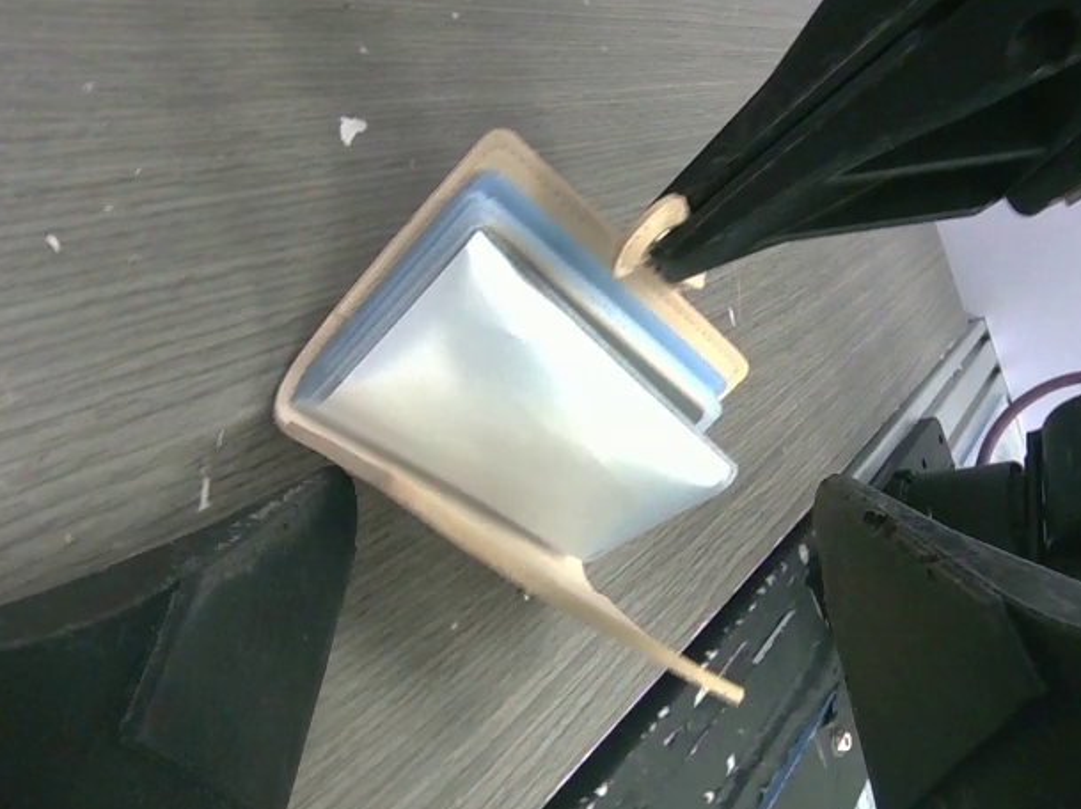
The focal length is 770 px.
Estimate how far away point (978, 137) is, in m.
0.151
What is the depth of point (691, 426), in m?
0.194
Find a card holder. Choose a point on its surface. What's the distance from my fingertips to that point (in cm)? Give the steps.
Where the fingertips would meet: pixel (583, 492), depth: about 14.9 cm
Card holder: pixel (421, 361), depth: about 17.0 cm
Ahead = object depth - fingertip depth = 17.0 - 14.9 = 2.1 cm
Right of the fingertips: about -3.6 cm
Down from the fingertips: about -2.7 cm
Straight-line distance = sqrt(ahead^2 + right^2 + down^2) = sqrt(2.1^2 + (-3.6)^2 + (-2.7)^2) = 5.0 cm
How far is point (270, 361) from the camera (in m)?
0.178
